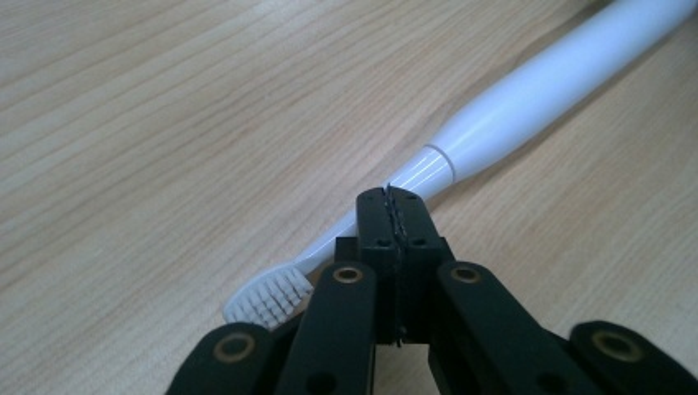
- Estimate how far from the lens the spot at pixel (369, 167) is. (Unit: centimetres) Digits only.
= 13.3
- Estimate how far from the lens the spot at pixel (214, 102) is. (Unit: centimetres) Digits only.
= 13.9
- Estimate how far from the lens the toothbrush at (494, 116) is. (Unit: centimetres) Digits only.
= 12.5
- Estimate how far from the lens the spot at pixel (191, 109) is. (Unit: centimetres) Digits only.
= 13.7
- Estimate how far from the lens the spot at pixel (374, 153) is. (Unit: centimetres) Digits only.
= 13.5
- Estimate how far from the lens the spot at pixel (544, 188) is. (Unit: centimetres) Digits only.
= 13.4
